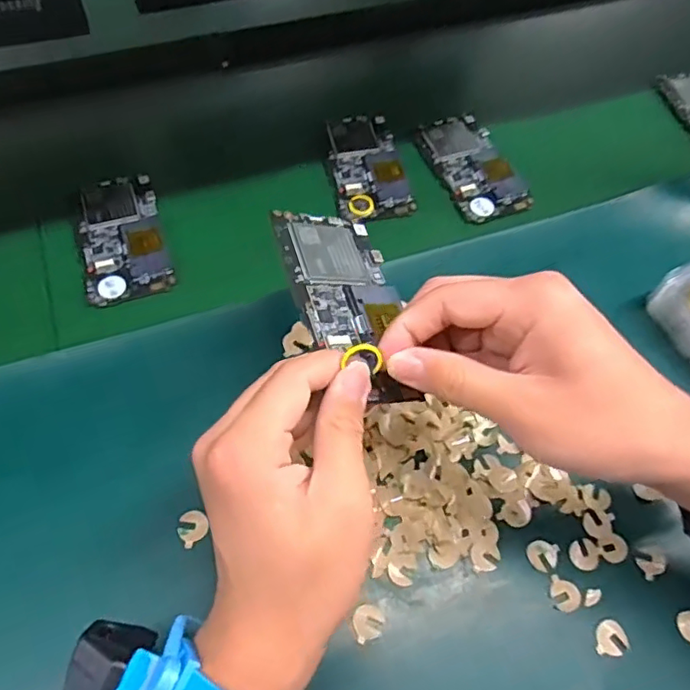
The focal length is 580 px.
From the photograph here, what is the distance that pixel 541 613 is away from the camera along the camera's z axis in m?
0.331

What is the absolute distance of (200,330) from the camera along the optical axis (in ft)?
1.363

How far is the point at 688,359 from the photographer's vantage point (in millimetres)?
418

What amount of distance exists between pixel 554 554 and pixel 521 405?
5.68 inches

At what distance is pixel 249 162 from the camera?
746 millimetres

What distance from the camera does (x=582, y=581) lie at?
339 millimetres

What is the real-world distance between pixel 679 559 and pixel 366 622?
19.2 cm

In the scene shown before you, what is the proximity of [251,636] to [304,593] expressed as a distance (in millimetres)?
30

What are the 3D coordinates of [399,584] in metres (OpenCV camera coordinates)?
(0.032, 0.139, 0.334)

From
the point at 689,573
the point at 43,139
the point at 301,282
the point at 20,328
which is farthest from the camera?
the point at 43,139

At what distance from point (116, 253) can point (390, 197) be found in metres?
0.227

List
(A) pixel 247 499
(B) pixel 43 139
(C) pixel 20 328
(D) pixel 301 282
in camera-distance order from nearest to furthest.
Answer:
(A) pixel 247 499
(D) pixel 301 282
(C) pixel 20 328
(B) pixel 43 139

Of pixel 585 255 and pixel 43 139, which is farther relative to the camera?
pixel 43 139

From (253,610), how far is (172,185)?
1.950 ft

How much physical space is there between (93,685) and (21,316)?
27.5cm

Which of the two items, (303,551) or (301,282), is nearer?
(303,551)

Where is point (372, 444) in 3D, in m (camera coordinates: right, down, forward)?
(0.017, 0.064, 0.370)

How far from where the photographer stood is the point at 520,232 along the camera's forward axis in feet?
1.438

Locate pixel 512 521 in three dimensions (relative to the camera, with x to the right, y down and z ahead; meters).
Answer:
(0.103, 0.109, 0.354)

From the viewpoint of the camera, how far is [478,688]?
1.028 ft

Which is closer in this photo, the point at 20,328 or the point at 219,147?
the point at 20,328

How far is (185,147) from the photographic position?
2.304 ft

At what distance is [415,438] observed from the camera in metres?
0.374
